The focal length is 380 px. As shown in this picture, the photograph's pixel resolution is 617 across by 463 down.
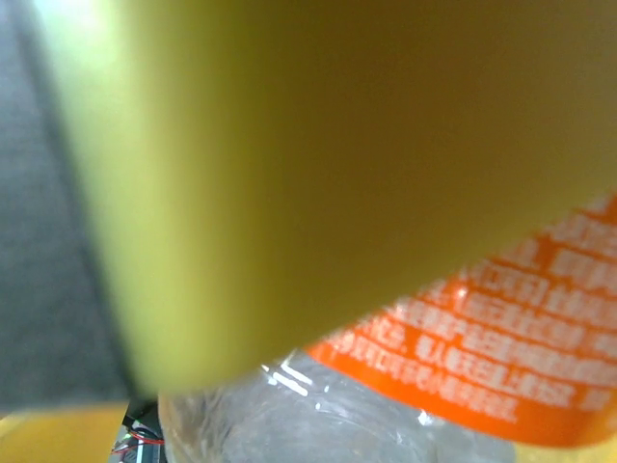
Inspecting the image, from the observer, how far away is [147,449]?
0.474 meters
